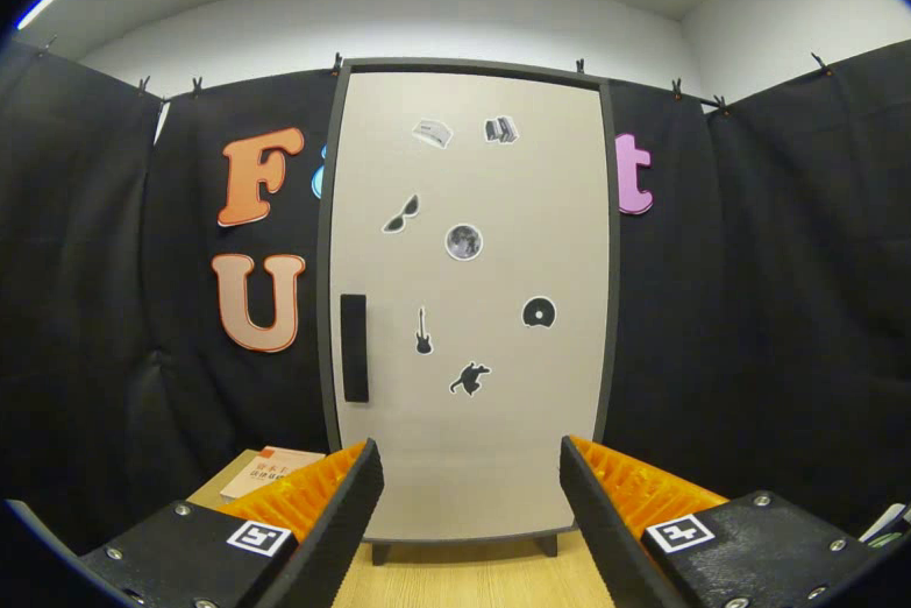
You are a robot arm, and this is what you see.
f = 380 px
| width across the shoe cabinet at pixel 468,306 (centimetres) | 37.2 |
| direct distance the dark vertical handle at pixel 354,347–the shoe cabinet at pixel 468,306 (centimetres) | 14.5 |
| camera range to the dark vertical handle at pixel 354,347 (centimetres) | 42.2 |
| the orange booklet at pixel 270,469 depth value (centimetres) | 70.2 |
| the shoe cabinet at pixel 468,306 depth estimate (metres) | 0.450 |
